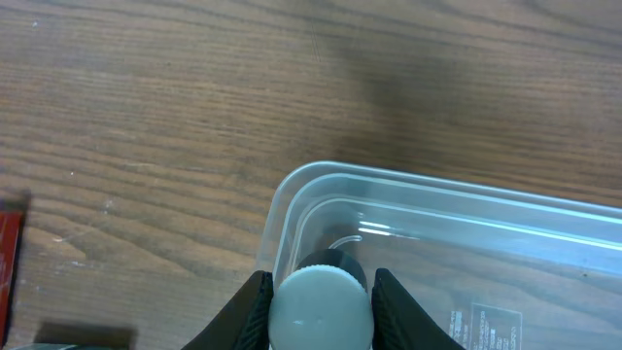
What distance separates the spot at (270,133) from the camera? 23.1 cm
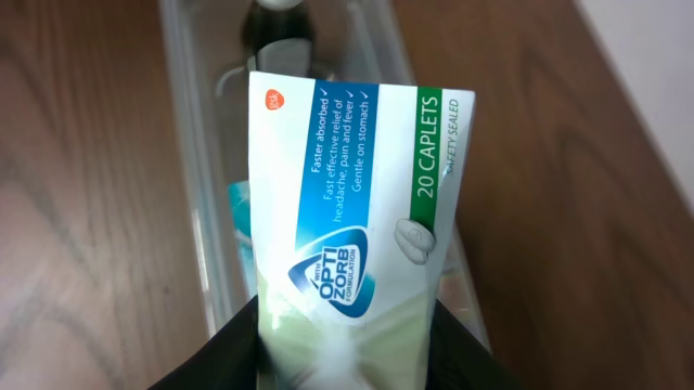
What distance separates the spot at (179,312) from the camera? 24.5 cm
